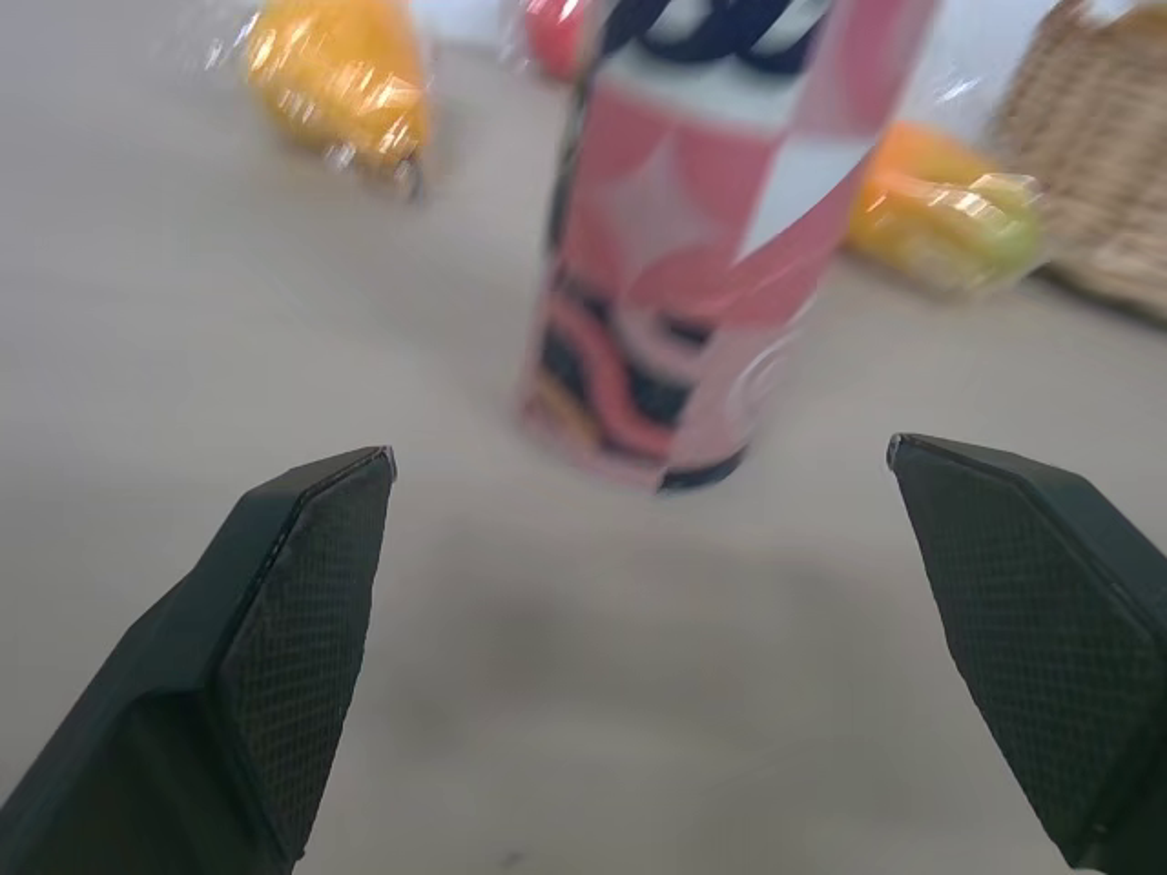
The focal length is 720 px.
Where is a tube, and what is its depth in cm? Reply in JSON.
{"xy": [713, 236], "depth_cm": 14.4}
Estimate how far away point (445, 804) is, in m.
0.088
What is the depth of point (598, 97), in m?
0.140
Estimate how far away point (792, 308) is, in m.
0.163
